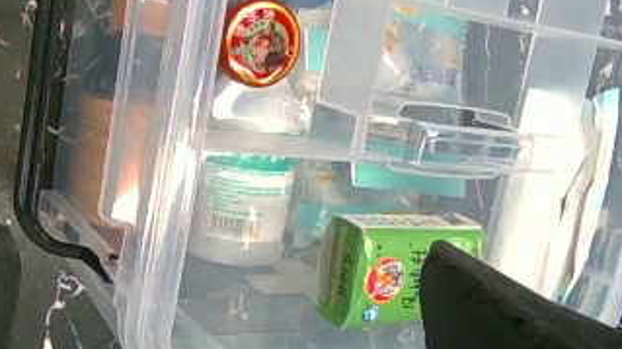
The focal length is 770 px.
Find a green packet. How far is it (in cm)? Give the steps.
Location: (375, 254)
Endpoints: (401, 215), (401, 320)
Size in the image = 320 − 215 = 105 px
Physical size ≈ 3.4 cm
Distance from the camera = focal length × physical size / size in the image = 770 × 3.4 / 105 = 24.9 cm
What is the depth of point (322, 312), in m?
0.25
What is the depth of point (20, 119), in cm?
30.5
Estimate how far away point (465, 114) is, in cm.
25.6
